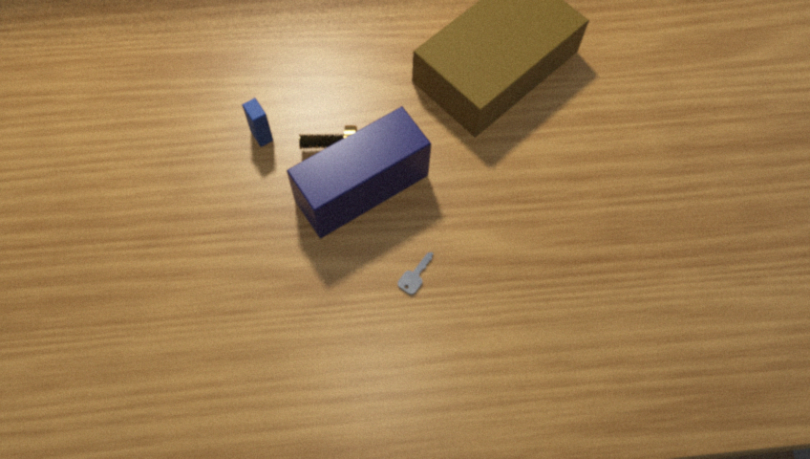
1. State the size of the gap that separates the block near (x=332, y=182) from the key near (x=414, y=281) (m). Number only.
0.068
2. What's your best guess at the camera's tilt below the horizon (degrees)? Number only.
66
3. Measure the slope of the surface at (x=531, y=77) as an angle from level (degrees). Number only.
90
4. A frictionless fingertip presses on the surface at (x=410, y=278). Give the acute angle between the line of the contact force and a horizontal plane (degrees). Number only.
90
